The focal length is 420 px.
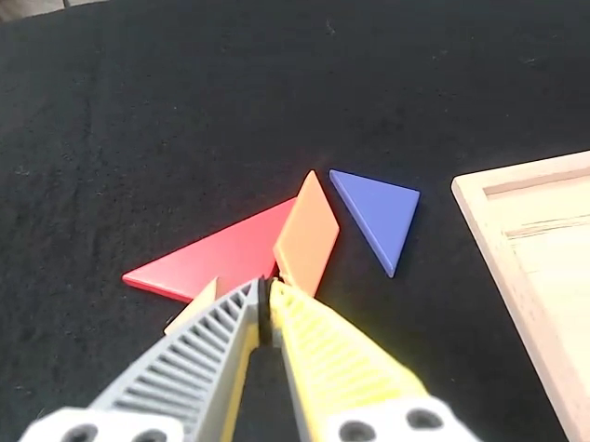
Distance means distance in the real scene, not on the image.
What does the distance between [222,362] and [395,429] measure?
0.040m

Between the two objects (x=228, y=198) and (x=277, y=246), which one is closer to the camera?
(x=277, y=246)

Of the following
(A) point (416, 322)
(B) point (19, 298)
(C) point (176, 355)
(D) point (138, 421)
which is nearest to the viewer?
(D) point (138, 421)

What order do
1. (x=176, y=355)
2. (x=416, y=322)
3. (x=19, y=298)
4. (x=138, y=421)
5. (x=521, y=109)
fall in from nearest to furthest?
(x=138, y=421), (x=176, y=355), (x=416, y=322), (x=19, y=298), (x=521, y=109)

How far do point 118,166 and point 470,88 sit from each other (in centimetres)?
20.8

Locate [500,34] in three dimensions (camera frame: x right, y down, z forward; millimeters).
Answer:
(131, -119, 273)

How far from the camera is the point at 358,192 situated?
0.215m

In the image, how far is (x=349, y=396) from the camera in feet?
0.280

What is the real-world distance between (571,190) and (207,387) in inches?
7.79

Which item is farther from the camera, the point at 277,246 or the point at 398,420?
the point at 277,246

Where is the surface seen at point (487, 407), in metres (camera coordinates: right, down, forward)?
(0.072, 0.070, 0.161)

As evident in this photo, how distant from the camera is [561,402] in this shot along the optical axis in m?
0.156

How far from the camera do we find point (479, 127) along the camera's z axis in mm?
234

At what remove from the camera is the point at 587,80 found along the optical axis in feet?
0.806

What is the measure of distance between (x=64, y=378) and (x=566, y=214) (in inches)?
9.21

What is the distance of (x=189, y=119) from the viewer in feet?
0.837

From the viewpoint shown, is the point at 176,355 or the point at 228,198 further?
the point at 228,198

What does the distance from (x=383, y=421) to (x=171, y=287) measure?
0.456ft

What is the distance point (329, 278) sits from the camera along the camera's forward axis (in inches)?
7.60

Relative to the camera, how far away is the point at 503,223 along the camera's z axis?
0.196 metres

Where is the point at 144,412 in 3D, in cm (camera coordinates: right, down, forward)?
(-2.8, 3.6, 7.9)

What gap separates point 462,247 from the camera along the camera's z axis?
197 millimetres

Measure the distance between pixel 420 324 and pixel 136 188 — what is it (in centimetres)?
16.0
